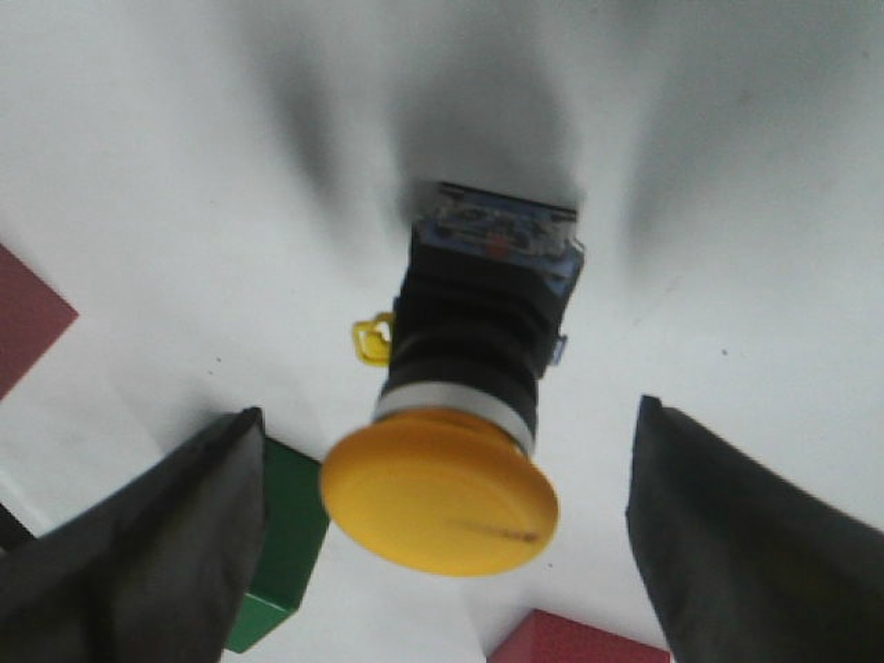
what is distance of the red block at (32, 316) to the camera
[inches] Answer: 7
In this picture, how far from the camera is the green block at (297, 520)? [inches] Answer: 8
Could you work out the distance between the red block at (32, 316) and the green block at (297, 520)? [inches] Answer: 4
